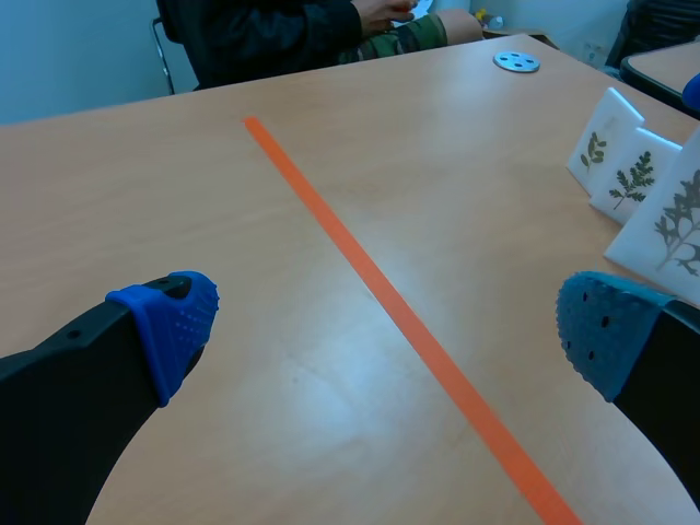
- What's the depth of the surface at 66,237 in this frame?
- Maybe 37.6 centimeters.
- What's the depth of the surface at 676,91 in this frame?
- Maybe 69.1 centimeters.
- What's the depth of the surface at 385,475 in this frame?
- Maybe 26.5 centimeters.
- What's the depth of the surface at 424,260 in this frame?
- Maybe 38.3 centimeters.
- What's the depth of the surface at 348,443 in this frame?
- Maybe 27.6 centimeters.
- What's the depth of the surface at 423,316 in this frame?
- Maybe 34.3 centimeters.
